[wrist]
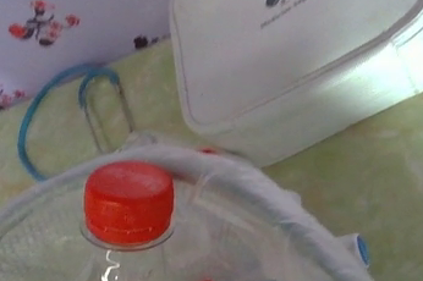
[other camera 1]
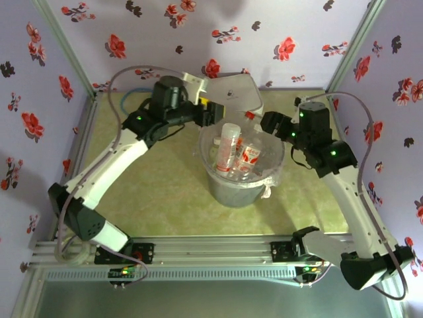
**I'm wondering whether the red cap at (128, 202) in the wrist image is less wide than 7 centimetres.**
Yes.

